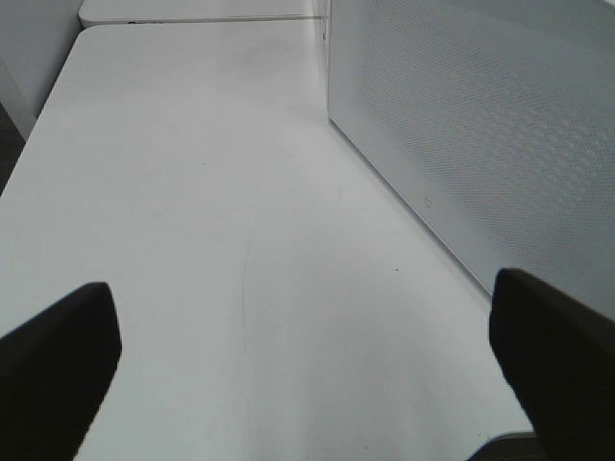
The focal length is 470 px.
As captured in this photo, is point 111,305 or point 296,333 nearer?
point 111,305

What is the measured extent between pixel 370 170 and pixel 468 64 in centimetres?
18.6

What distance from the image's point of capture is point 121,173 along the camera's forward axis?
1.624 ft

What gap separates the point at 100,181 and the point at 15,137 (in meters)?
0.171

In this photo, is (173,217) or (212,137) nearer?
(173,217)

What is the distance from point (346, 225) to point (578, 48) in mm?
244

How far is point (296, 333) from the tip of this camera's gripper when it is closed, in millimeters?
263

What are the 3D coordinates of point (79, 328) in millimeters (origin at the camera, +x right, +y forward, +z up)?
(-48, 102, -25)

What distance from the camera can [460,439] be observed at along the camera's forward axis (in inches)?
12.76

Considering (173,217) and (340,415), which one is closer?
(340,415)

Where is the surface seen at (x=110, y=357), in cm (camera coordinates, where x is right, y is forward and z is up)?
(-4.8, 11.7, -3.6)

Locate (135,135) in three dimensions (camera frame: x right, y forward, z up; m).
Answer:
(-0.192, 0.534, 0.083)

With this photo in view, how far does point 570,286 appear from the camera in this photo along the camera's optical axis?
0.311 metres

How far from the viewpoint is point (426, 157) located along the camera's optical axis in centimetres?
40.0

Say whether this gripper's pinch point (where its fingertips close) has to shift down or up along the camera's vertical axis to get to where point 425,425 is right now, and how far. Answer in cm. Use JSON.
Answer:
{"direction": "down", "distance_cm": 11.8}

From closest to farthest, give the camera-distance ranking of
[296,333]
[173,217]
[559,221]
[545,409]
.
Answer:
1. [545,409]
2. [559,221]
3. [296,333]
4. [173,217]

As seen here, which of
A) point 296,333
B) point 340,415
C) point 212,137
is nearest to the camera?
point 340,415

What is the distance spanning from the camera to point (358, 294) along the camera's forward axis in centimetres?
39.8

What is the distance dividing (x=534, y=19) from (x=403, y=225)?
220 millimetres

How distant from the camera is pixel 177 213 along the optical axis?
45.9cm

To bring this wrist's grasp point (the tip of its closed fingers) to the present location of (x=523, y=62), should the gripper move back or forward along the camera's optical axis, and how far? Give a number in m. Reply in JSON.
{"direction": "forward", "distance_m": 0.160}

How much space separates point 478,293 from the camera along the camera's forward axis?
39.7 cm

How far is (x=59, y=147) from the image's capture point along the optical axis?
52.3 centimetres

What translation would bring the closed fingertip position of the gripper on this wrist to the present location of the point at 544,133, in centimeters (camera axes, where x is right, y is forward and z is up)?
(14.2, 16.5, 7.7)

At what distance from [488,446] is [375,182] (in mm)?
251

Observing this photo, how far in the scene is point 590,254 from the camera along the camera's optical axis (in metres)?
0.287

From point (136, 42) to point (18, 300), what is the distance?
0.404 metres
